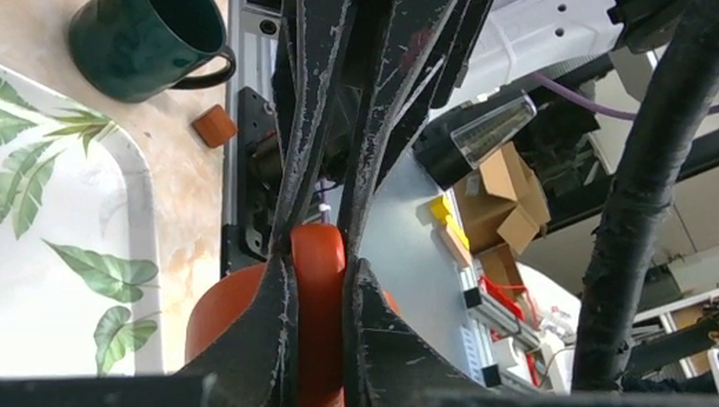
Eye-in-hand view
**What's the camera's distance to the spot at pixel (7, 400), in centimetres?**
Somewhere near 3.2cm.

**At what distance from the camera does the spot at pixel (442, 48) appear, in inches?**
About 7.3in from the camera.

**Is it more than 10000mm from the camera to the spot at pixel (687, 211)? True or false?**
false

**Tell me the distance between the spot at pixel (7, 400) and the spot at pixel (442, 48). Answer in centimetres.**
I'd say 17.1cm.

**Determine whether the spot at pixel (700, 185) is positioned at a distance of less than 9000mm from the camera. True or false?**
true

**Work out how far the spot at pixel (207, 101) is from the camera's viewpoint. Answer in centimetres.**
Estimated at 56.0cm.

